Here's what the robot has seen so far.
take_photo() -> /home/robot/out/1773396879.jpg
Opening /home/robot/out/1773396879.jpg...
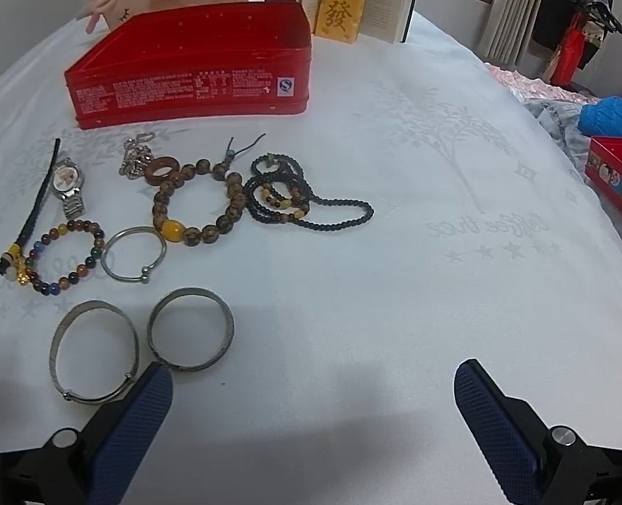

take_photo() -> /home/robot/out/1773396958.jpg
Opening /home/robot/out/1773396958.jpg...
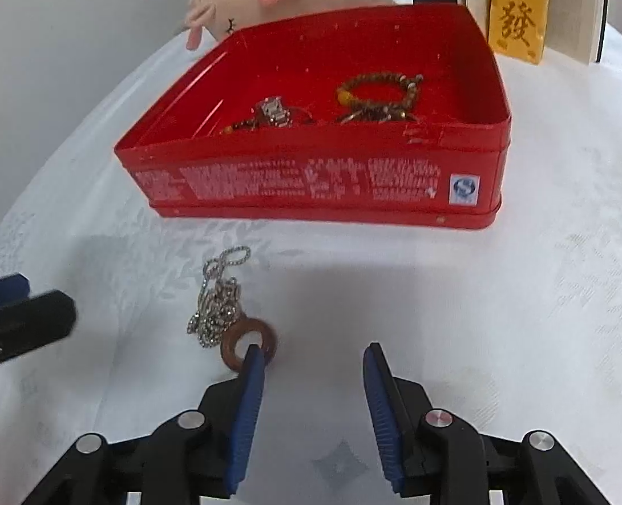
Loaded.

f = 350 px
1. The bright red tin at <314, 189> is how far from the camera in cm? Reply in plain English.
In this image, the depth of the bright red tin at <314, 189> is roughly 19.0 centimeters.
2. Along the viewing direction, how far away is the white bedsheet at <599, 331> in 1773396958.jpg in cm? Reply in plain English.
The white bedsheet at <599, 331> in 1773396958.jpg appears at a camera distance of 12.5 centimeters.
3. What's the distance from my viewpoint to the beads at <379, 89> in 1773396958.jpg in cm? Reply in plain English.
The image puts the beads at <379, 89> in 1773396958.jpg at a depth of 29.4 centimeters.
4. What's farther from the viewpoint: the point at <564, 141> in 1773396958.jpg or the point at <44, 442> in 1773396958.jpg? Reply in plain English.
As for the point at <564, 141> in 1773396958.jpg and the point at <44, 442> in 1773396958.jpg, the farther away is the point at <564, 141> in 1773396958.jpg.
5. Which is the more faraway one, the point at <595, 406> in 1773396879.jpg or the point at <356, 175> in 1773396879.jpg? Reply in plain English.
Of the pair the point at <595, 406> in 1773396879.jpg and the point at <356, 175> in 1773396879.jpg, the one farther out is the point at <356, 175> in 1773396879.jpg.
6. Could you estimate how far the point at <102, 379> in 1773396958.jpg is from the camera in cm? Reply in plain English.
In camera coordinates, the point at <102, 379> in 1773396958.jpg has a depth of 18.0 centimeters.
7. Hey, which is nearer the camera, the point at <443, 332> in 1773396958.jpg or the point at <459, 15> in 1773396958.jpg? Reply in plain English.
In the comparison between the point at <443, 332> in 1773396958.jpg and the point at <459, 15> in 1773396958.jpg, the closer to the camera is the point at <443, 332> in 1773396958.jpg.
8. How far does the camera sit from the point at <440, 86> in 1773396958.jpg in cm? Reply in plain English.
The point at <440, 86> in 1773396958.jpg has a depth from the camera of 27.9 centimeters.
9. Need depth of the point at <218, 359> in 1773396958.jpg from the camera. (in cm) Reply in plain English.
From the lens, the point at <218, 359> in 1773396958.jpg is about 17.2 centimeters away.
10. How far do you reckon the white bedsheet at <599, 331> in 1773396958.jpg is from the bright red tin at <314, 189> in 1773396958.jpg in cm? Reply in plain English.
The estimated distance from the bright red tin at <314, 189> in 1773396958.jpg to the white bedsheet at <599, 331> in 1773396958.jpg is 17.0 centimeters.
